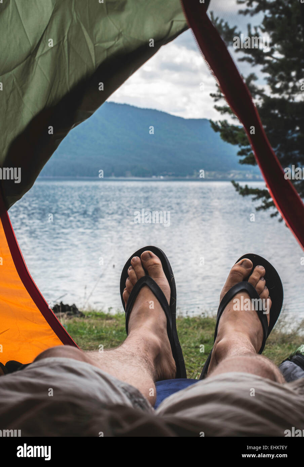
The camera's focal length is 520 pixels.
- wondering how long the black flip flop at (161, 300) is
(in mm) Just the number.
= 270
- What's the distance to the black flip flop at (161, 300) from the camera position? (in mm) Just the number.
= 1021
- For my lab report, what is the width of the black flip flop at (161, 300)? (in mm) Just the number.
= 106
